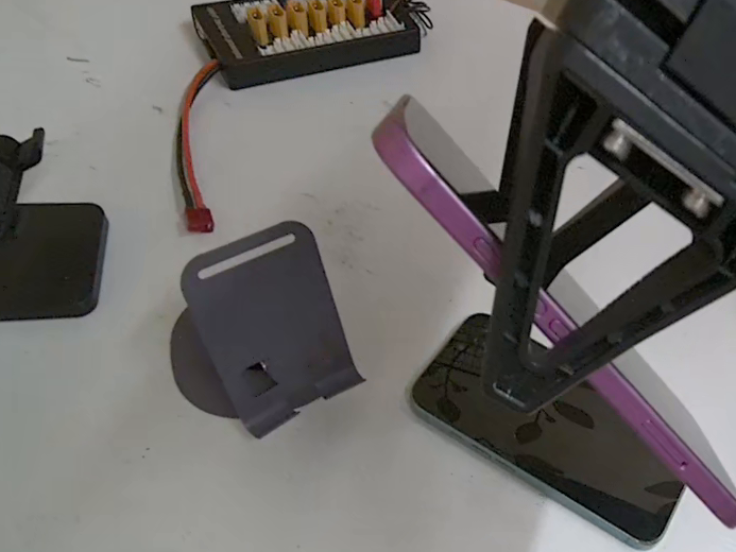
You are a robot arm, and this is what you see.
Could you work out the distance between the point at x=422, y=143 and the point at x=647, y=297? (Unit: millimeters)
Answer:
64 mm
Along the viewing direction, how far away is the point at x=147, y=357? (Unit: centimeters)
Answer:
40.3 cm
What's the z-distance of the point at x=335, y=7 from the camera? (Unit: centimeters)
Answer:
57.1 cm
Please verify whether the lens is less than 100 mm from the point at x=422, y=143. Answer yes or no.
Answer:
No
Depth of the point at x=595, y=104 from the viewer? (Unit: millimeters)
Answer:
138 mm
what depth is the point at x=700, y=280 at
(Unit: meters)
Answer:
0.148 m
